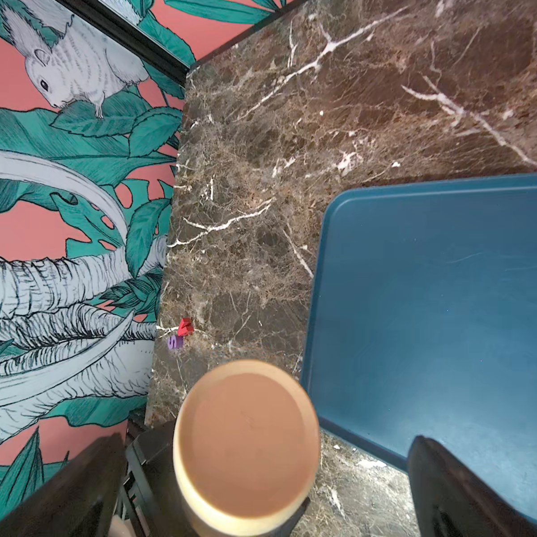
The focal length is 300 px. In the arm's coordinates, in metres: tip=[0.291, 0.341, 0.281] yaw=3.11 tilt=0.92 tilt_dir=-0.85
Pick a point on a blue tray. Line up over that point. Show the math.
Blue tray: at (481, 284)
Spot straight below the gripper: (448, 369)
Gap right in the image ≈ 0.033 m
Gap up in the image ≈ 0.074 m
Image right, in the arm's axes = (cos(yaw), sin(yaw)) = (cos(3.11), sin(3.11)) = (-1.000, 0.032)
Image up, in the arm's axes = (-sin(yaw), cos(yaw)) = (-0.032, -1.000)
Move = gap right · image right + gap up · image up = 0.033 · (-1.000, 0.032) + 0.074 · (-0.032, -1.000) = (-0.035, -0.073) m
Target = tip + move = (0.291, 0.341) + (-0.035, -0.073) = (0.256, 0.268) m
Length of the move = √((-0.035)² + (-0.073)²) = 0.081 m
Lined up already (within 0.02 m)? 0.081 ≥ 0.02, so no
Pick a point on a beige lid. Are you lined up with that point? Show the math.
Beige lid: at (225, 474)
Spot straight below the gripper: (448, 369)
Gap right in the image ≈ -0.050 m
Gap up in the image ≈ -0.030 m
Image right, in the arm's axes = (cos(yaw), sin(yaw)) = (cos(3.11), sin(3.11)) = (-1.000, 0.032)
Image up, in the arm's axes = (-sin(yaw), cos(yaw)) = (-0.032, -1.000)
Move = gap right · image right + gap up · image up = -0.050 · (-1.000, 0.032) + (-0.030) · (-0.032, -1.000) = (0.051, 0.028) m
Target = tip + move = (0.291, 0.341) + (0.051, 0.028) = (0.342, 0.369) m
Length of the move = √(0.051² + 0.028²) = 0.058 m
Lined up (within 0.02 m)? 0.058 ≥ 0.02, so no
